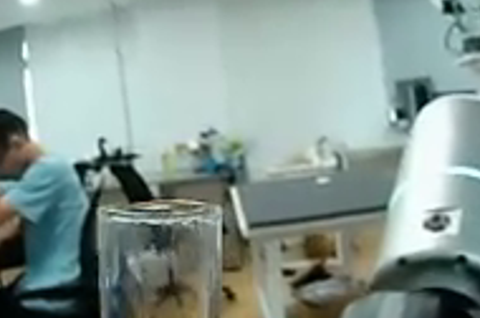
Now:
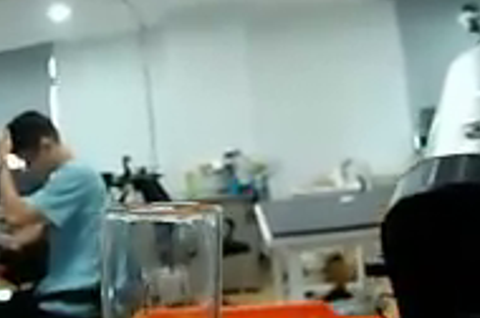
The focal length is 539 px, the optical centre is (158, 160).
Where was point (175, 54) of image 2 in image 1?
[147, 33]
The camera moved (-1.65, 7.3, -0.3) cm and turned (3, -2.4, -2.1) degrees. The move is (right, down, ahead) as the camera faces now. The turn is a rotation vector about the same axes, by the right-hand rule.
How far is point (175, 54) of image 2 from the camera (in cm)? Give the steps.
Match in image 1: (147, 33)
Lens distortion: small
With the camera's turn undone = (147, 33) rotated by (-3, 2.4, 2.1) degrees = (174, 63)
Parallax in y = 63 - 54 = 9 px, too small to triangulate
Estimated depth ≈ 538.6 cm
